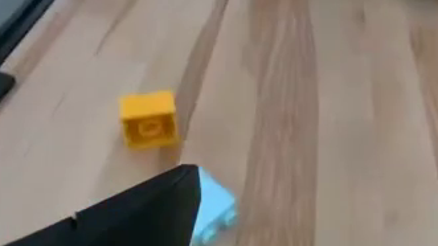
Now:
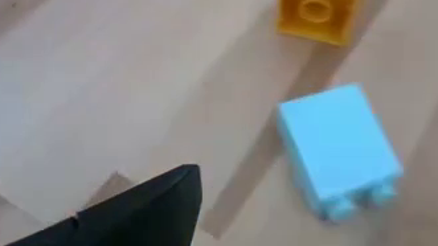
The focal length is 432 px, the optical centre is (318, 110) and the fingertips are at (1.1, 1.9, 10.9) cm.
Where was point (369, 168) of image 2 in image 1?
[218, 205]
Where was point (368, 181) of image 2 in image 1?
[220, 212]
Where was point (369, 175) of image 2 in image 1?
[220, 208]
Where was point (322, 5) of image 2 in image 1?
[153, 124]
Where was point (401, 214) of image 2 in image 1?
[245, 225]
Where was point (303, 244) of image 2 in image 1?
out of view
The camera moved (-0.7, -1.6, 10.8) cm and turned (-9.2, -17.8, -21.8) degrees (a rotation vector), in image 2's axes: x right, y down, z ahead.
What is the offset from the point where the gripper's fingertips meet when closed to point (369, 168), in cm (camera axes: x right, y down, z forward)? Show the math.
In image 1: (218, 205)
Lens distortion: small
Without the rotation = (218, 205) rotated by (9.2, 17.8, 21.8) degrees = (338, 117)
Disparity in y = 117 - 168 = -51 px
Pixels from centre = 117 - 110 = 7 px
Depth = (focal length × move down - pixels from centre × move ahead) / disparity = (432 × (-1.6) - 7 × 10.8) / (-51) = (-691.2 - 75.6) / (-51) = -766.8 / (-51) = 15.0 cm
Right of the camera = (x - centre x) × depth / focal length = (369 - 318) × 15.0 / 432 = 1.8 cm
Down from the camera = (y - centre y) × depth / focal length = (168 - 110) × 15.0 / 432 = 2.0 cm
From the fingertips = (right, down, depth) - fingertips = (1.8, 2.0, 15.0) - (1.1, 1.9, 10.9) = (0.7, 0.1, 4.1) cm
If I closed now, would that point be between the fingertips? no
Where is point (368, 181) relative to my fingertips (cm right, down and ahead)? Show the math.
In image 1: (220, 212)
Lens distortion: small
Without the rotation = (220, 212) rotated by (9.2, 17.8, 21.8) degrees = (337, 123)
Disparity in y = 123 - 181 = -58 px
Pixels from centre = 123 - 110 = 13 px
Depth = (focal length × move down - pixels from centre × move ahead) / disparity = (432 × (-1.6) - 13 × 10.8) / (-58) = (-691.2 - 140.4) / (-58) = -831.6 / (-58) = 14.3 cm
Right of the camera = (x - centre x) × depth / focal length = (368 - 318) × 14.3 / 432 = 1.7 cm
Down from the camera = (y - centre y) × depth / focal length = (181 - 110) × 14.3 / 432 = 2.4 cm
From the fingertips = (right, down, depth) - fingertips = (1.7, 2.4, 14.3) - (1.1, 1.9, 10.9) = (0.6, 0.5, 3.4) cm
If I closed now, would that point be between the fingertips? no
